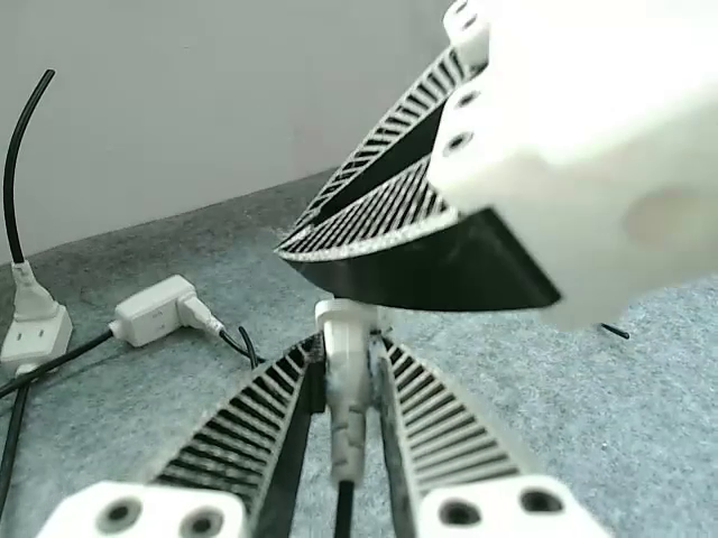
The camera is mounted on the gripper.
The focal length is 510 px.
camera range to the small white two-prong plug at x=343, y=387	0.121 m
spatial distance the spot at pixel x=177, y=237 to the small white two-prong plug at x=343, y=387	0.383 m
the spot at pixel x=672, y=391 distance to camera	0.298 m
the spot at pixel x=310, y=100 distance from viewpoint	0.565 m
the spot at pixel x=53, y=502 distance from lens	0.233 m
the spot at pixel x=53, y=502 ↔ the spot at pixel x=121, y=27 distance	0.350 m
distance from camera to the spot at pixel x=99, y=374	0.308 m
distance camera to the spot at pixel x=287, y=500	0.095 m
